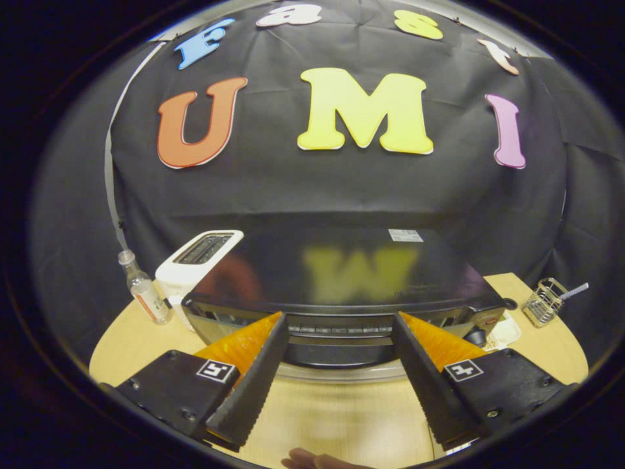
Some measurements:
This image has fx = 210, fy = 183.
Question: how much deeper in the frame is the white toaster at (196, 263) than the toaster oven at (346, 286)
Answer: 12.2 cm.

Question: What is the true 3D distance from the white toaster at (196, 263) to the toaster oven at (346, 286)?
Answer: 26.4 cm.

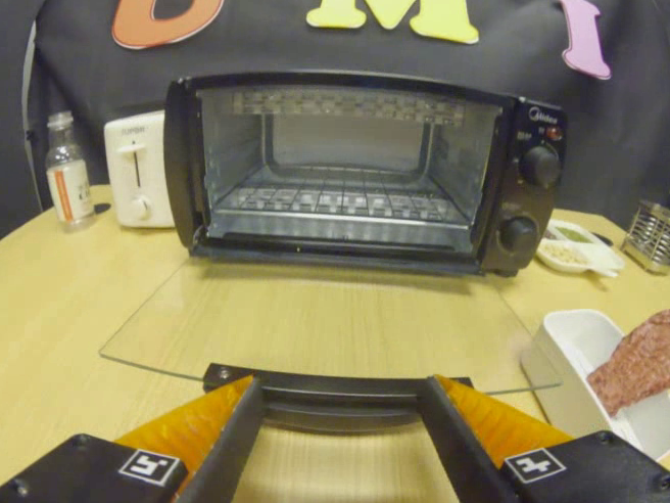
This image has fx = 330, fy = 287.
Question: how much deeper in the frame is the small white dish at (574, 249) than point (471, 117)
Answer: 7.1 cm.

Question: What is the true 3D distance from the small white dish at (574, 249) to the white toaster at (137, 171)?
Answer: 57.5 cm.

